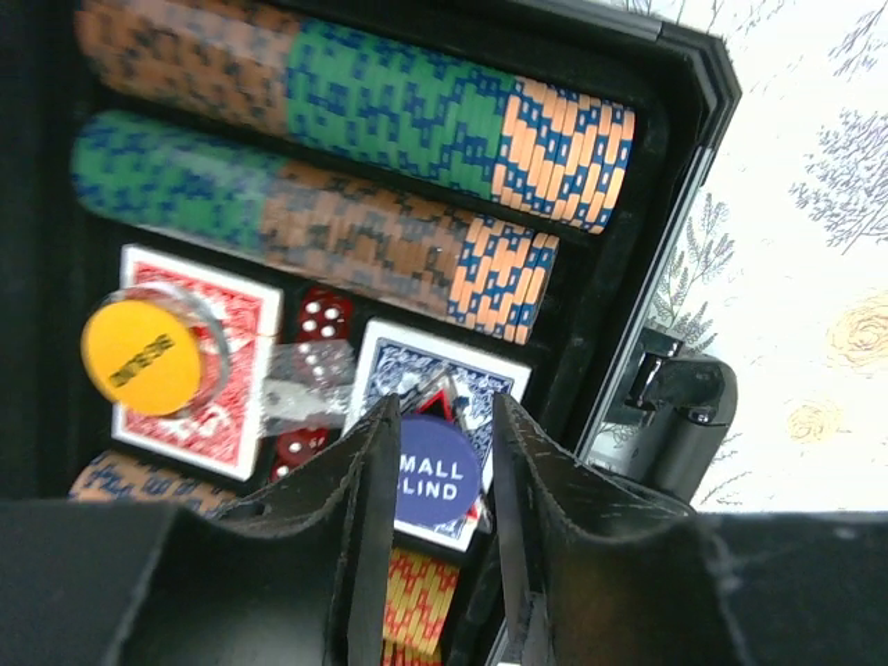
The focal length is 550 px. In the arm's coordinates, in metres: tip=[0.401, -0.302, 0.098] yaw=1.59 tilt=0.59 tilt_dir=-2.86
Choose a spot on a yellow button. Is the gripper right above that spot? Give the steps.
Yellow button: at (140, 353)
Where the gripper would land: (473, 340)
Gap right in the picture: about -0.128 m
Gap up in the picture: about -0.007 m
Picture right, in the arm's axes = (cos(yaw), sin(yaw)) = (cos(1.59), sin(1.59)) = (-0.019, 1.000)
Picture up, in the arm's axes = (-sin(yaw), cos(yaw)) = (-1.000, -0.019)
Move = gap right * picture right + gap up * picture up = -0.128 * (-0.019, 1.000) + (-0.007) * (-1.000, -0.019) = (0.009, -0.128) m
Target = tip + move = (0.401, -0.302) + (0.009, -0.128) = (0.410, -0.430) m
Distance to move = sqrt(0.009^2 + (-0.128)^2) = 0.128 m
Lined up (within 0.02 m)? 0.128 >= 0.02, so no
